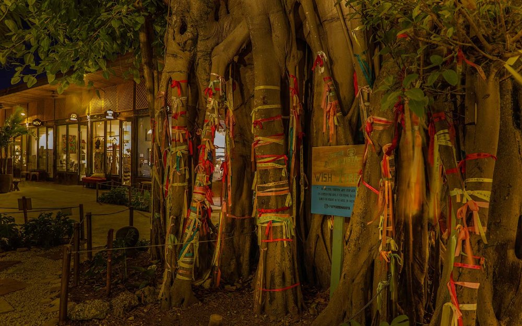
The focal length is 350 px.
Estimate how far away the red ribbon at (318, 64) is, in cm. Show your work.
Opposite edges: (319, 54), (319, 70)
True size ≈ 16.9 cm
Size in pixels = 70 - 54 = 16 px
Distance = focal length · true size / size in pixels = 350 · 16.9 / 16 = 369.7 cm
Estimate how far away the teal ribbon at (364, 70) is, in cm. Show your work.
Opposite edges: (356, 53), (372, 88)
True size ≈ 34.8 cm
Size in pixels = √((372 - 356)² + (88 - 53)²) = 38 px
Distance = focal length · true size / size in pixels = 350 · 34.8 / 38 = 320.5 cm
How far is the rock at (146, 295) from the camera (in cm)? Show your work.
Opposite edges: (135, 294), (157, 294)
True size ≈ 23.6 cm
Size in pixels = 157 - 135 = 22 px
Distance = focal length · true size / size in pixels = 350 · 23.6 / 22 = 375.5 cm
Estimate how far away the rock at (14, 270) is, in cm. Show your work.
Opposite edges: (4, 271), (24, 269)
True size ≈ 29.0 cm
Size in pixels = √((24 - 4)² + (271 - 269)²) = 20 px
Distance = focal length · true size / size in pixels = 350 · 29.0 / 20 = 507.5 cm
